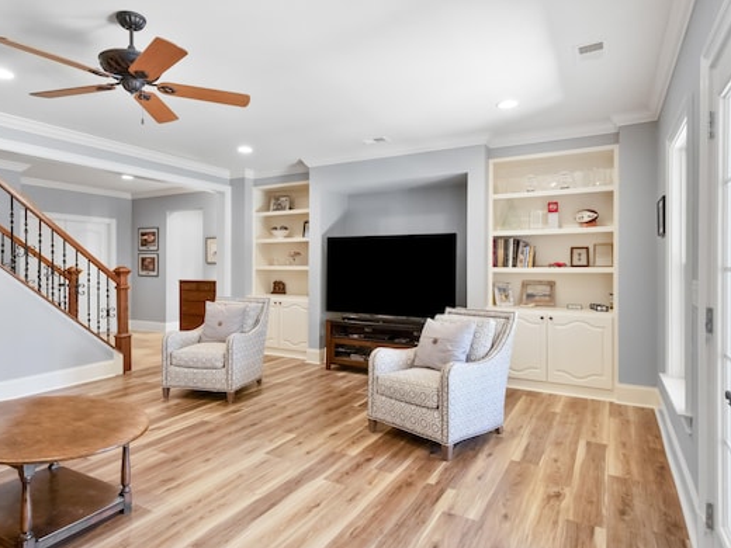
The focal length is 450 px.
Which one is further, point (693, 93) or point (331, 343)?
point (331, 343)

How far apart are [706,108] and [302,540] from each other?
7.95 ft

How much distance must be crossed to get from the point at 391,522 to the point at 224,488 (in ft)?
2.96

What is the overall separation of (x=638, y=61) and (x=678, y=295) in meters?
1.56

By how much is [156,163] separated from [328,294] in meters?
2.48

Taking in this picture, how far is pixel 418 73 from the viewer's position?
3033mm

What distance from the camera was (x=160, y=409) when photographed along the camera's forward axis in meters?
3.58

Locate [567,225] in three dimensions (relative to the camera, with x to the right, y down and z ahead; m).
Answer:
(1.94, -0.47, 4.54)

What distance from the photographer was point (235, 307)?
4258mm

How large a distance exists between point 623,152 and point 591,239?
84cm

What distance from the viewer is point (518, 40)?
262 centimetres

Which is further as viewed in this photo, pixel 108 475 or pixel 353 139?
pixel 353 139

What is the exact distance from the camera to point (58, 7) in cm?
218

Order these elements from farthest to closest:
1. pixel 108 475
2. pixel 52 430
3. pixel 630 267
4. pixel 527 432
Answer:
pixel 630 267 > pixel 527 432 > pixel 108 475 > pixel 52 430

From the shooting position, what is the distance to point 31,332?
3943 mm

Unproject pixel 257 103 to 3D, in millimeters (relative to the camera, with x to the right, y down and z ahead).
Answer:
(-849, -1339, 3528)

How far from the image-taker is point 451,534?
6.66 ft

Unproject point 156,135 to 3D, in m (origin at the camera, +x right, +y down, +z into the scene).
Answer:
(-2.05, -1.36, 4.36)

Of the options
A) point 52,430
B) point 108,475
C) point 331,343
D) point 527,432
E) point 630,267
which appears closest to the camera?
point 52,430

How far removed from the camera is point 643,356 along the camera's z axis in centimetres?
394

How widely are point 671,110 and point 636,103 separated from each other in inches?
28.5

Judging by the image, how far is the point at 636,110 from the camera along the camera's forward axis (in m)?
3.80

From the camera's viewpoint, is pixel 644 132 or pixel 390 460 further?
pixel 644 132
